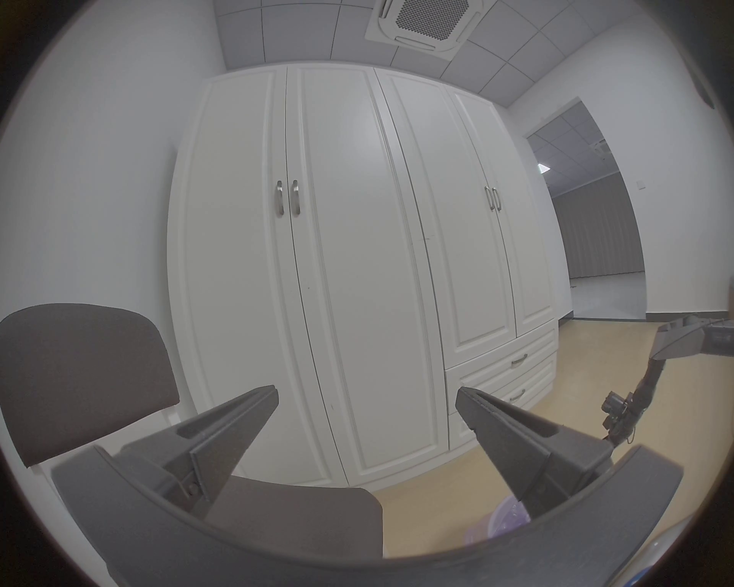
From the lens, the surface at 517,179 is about 30.4 inches away.
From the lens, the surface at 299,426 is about 19.6 inches away.
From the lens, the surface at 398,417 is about 22.6 inches away.
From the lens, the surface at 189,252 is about 17.3 inches away.
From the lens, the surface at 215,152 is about 18.0 inches away.
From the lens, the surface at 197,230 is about 17.6 inches away.
